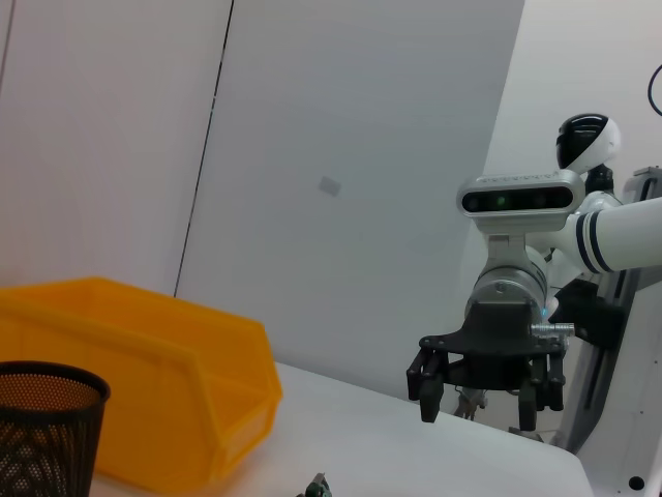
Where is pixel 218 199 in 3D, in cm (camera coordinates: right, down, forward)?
(-15.3, -7.6, 91.2)

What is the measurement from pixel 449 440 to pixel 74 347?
0.45 meters

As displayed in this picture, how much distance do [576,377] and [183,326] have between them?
1.80m

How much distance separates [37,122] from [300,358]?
47.6 cm

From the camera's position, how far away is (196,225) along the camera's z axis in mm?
922

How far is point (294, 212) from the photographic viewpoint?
0.89 m

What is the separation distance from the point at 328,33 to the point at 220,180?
25.3 centimetres

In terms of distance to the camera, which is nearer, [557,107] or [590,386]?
[590,386]

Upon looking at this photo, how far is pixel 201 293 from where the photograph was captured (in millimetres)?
928

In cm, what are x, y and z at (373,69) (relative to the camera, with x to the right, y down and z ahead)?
(6.7, -24.7, 85.8)

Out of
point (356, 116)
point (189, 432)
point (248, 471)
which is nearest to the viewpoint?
point (189, 432)

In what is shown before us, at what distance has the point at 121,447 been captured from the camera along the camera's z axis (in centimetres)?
48.3

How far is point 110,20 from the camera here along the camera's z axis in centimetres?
65.4

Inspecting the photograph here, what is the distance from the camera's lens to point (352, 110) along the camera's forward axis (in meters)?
0.87

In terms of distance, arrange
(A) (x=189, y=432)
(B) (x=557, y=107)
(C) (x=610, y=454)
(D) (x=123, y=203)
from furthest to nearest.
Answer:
(B) (x=557, y=107), (C) (x=610, y=454), (D) (x=123, y=203), (A) (x=189, y=432)

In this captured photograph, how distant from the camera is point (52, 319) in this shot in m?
0.48

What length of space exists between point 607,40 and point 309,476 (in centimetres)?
227.8

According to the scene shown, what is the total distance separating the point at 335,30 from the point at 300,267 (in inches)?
12.98

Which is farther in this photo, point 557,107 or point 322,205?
point 557,107

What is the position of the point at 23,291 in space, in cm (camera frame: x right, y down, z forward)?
(-25.1, 3.3, 53.1)

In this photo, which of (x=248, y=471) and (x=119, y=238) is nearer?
(x=248, y=471)

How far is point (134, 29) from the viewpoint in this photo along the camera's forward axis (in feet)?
2.28

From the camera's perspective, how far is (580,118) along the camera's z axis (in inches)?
79.00
